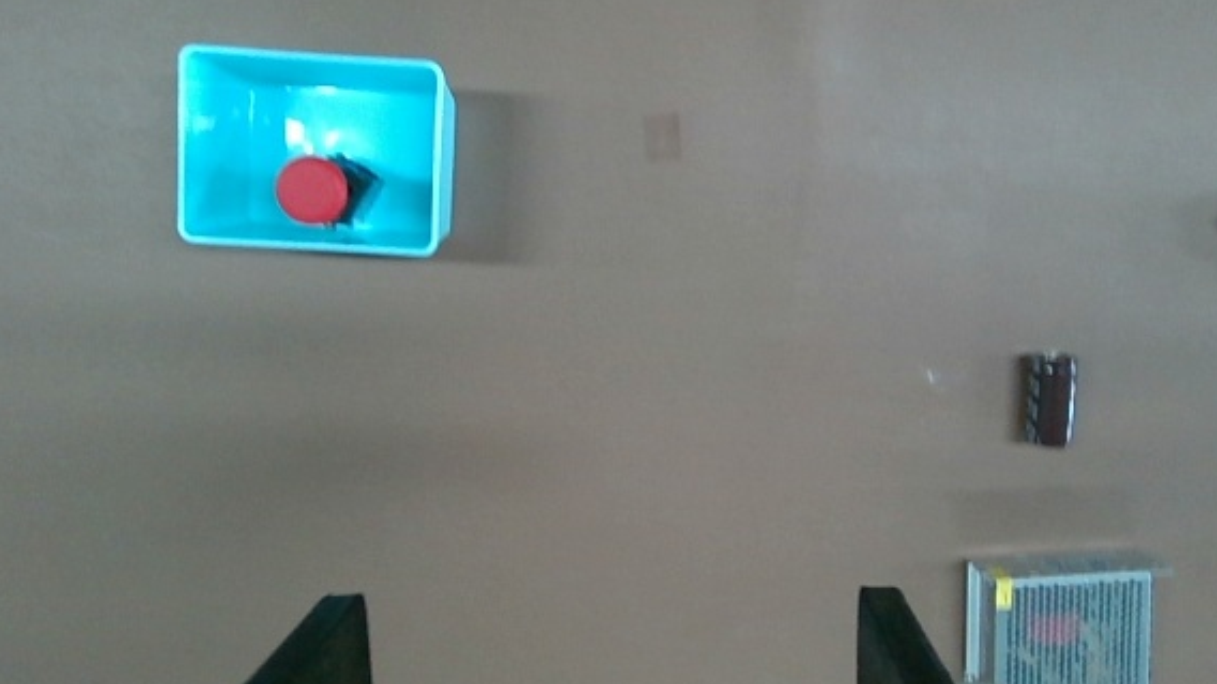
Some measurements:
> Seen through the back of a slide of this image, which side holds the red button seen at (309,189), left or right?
Right.
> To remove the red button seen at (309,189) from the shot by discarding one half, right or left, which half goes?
Left.
